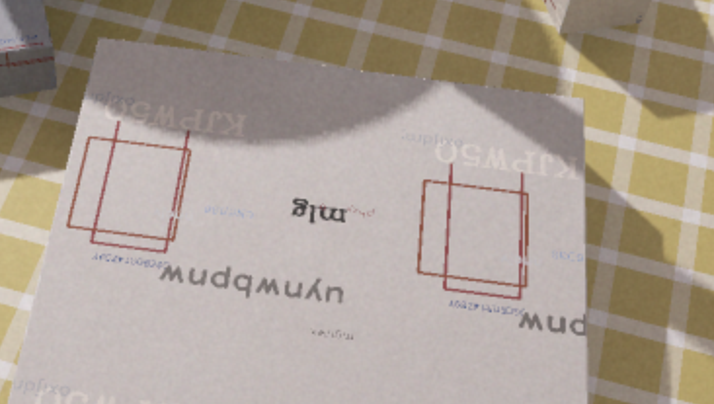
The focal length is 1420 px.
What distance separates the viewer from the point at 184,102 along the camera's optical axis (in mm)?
598

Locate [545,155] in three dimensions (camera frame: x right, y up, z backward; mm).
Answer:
(78, 20, -602)

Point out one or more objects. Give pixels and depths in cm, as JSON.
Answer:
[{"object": "box", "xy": [315, 295], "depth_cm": 54.9}]

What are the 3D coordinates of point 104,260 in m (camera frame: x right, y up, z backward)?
(-0.099, -0.023, -0.547)

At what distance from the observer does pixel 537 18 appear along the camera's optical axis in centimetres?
69.5

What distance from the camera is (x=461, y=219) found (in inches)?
22.75

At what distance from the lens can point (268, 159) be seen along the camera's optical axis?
23.04 inches

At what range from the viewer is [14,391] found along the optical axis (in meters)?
0.510

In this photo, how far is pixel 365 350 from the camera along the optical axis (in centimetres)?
53.7

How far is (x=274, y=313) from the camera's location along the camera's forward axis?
0.542 meters

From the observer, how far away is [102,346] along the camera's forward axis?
525 millimetres
